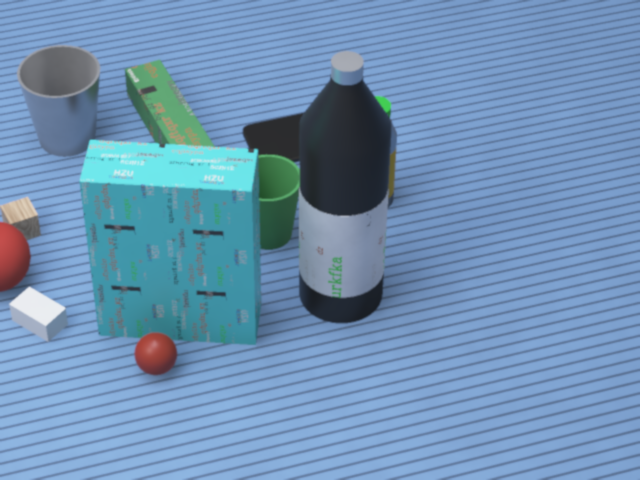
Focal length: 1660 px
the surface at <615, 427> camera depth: 162 centimeters
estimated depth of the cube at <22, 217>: 178 centimeters
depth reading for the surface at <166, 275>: 163 centimeters
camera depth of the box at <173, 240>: 159 centimeters
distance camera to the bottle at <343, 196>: 159 centimeters
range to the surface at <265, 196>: 180 centimeters
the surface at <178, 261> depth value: 161 centimeters
